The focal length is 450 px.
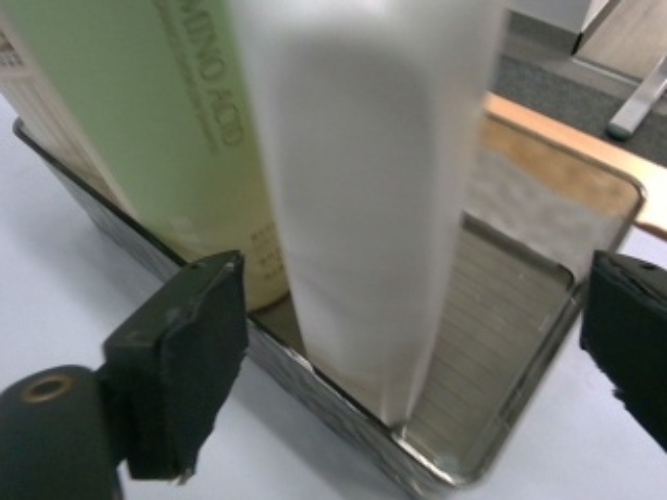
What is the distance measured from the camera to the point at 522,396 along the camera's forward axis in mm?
150

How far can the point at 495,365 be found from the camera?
8.69 inches

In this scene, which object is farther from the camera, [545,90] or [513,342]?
[545,90]

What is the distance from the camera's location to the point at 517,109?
1.164 ft

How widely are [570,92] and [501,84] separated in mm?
211

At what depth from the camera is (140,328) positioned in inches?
2.80

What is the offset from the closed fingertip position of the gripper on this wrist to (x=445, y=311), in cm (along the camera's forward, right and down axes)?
(12.9, 4.1, 2.5)

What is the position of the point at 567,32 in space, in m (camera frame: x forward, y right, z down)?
(1.400, 0.764, -0.710)

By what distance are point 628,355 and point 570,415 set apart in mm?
151

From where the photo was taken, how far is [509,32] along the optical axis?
1.521m

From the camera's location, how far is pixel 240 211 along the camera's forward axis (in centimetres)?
17.7

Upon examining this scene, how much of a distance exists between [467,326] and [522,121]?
0.195 metres

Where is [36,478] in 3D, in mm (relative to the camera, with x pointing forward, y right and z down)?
(50, -31, 24)

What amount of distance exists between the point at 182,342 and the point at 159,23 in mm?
86

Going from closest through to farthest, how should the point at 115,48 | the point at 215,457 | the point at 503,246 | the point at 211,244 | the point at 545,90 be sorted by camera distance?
1. the point at 115,48
2. the point at 211,244
3. the point at 215,457
4. the point at 503,246
5. the point at 545,90

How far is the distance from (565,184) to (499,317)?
7.7 centimetres

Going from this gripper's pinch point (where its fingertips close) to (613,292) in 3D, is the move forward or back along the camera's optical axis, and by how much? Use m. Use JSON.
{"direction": "back", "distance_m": 0.030}

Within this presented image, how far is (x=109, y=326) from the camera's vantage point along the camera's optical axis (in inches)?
9.90

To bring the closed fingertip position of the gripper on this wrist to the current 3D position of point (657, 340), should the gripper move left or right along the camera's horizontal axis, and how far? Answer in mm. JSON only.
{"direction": "right", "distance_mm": 35}

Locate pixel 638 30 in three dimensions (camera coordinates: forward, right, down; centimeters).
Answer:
(150.3, 108.4, -78.2)

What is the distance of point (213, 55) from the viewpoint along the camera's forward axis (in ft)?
0.416

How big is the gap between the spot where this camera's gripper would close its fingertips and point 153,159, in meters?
0.095

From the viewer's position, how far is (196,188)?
0.162 metres

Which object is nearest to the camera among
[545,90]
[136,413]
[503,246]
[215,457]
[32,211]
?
[136,413]

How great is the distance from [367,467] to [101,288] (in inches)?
6.94

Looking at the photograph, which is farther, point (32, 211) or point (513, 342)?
point (32, 211)

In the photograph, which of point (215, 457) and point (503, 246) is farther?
point (503, 246)
